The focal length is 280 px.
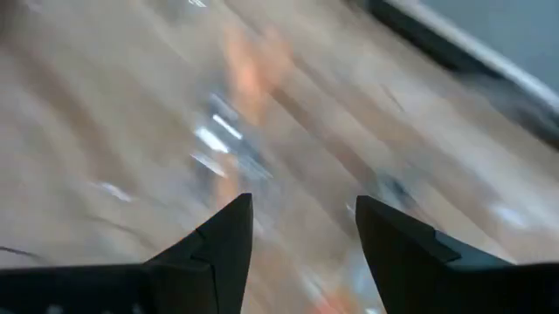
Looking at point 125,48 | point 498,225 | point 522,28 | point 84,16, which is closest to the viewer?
point 498,225

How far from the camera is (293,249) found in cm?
26.5

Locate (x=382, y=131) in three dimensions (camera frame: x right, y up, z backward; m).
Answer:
(0.094, 0.025, -0.275)

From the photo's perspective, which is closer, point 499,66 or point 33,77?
point 499,66

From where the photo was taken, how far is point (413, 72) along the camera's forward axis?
0.281 meters

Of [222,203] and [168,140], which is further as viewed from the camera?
[168,140]

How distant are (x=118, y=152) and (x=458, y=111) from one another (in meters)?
0.364

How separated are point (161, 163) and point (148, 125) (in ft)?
0.168

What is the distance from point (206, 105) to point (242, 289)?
0.263 metres

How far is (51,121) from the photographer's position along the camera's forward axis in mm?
358

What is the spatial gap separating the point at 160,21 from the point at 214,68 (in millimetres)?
112

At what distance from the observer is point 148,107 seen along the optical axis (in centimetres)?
33.3

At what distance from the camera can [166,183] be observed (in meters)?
0.305

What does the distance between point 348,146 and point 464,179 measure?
0.105 meters

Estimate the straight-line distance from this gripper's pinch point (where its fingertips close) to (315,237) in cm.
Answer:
16.6

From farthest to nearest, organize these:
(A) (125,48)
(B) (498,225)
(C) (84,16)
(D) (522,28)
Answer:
(C) (84,16) > (A) (125,48) > (D) (522,28) > (B) (498,225)

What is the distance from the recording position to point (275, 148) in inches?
11.49

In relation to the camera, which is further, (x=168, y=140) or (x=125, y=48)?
(x=125, y=48)

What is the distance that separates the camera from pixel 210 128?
31.0 centimetres

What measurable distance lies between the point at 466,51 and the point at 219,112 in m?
0.251

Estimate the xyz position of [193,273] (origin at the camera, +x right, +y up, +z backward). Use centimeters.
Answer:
(-1.6, -2.0, -4.9)

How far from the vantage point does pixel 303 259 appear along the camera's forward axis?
261mm

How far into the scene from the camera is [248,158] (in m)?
0.294

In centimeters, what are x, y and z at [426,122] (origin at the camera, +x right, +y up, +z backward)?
(13.5, 3.2, -26.8)

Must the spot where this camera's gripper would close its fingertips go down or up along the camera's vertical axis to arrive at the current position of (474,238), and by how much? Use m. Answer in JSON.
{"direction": "down", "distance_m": 0.051}

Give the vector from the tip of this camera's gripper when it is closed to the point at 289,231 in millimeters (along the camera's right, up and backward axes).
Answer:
(-6, -53, -161)

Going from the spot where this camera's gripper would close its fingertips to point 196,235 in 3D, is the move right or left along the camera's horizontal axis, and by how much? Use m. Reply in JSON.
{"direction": "left", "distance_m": 0.032}
